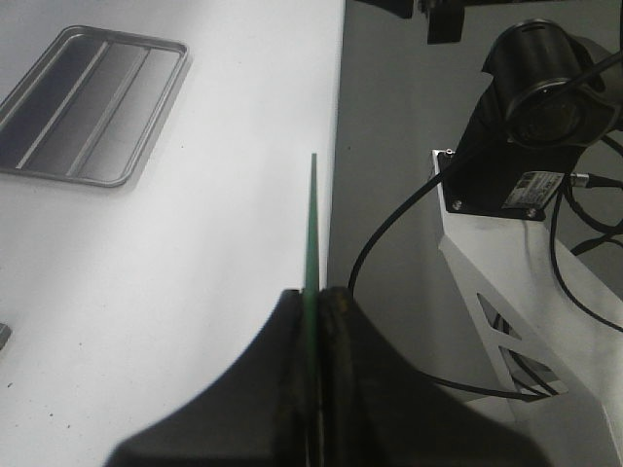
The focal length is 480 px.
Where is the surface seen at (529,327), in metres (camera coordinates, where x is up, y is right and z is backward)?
(-0.099, 0.186, -0.413)

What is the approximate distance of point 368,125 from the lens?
1634 millimetres

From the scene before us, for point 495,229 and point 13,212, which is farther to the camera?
point 495,229

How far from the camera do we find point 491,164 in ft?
1.348

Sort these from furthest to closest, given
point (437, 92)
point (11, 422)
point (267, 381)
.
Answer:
point (437, 92) > point (11, 422) > point (267, 381)

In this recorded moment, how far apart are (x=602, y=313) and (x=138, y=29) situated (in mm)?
585

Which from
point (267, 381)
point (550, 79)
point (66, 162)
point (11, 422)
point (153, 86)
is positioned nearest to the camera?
point (267, 381)

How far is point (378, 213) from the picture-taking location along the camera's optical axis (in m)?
1.394

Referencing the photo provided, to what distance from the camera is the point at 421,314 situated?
1.220 meters

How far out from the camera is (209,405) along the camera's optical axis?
6.6 centimetres

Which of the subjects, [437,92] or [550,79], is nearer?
[550,79]

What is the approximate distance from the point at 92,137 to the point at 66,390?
24.4 cm

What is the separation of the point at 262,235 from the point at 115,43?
327 mm

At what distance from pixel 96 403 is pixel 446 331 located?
1018 mm

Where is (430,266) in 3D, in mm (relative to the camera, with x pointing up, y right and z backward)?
(-150, 326, -1317)

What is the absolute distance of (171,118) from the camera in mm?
496

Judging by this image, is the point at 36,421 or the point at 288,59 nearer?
the point at 36,421

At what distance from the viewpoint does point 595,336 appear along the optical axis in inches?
15.63

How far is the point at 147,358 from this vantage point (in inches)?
13.13

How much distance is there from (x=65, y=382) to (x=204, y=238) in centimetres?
14.4

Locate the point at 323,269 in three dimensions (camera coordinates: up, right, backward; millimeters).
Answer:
(-47, 9, -394)

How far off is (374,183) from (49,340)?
120.5 centimetres

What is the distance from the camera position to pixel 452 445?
5.5 cm
